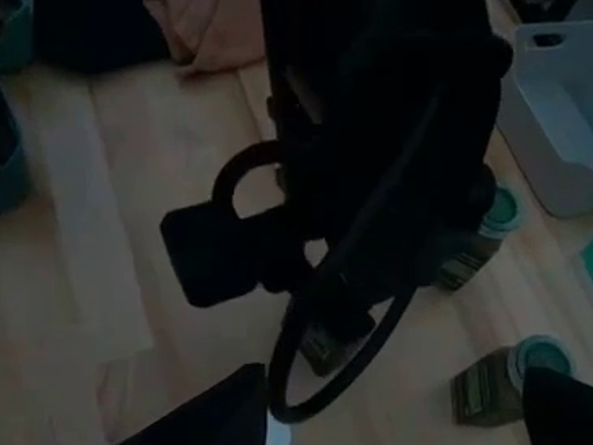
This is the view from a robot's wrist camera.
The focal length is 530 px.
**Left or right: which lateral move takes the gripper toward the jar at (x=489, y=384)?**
Right.

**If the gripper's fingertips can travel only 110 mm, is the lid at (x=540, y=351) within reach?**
No.

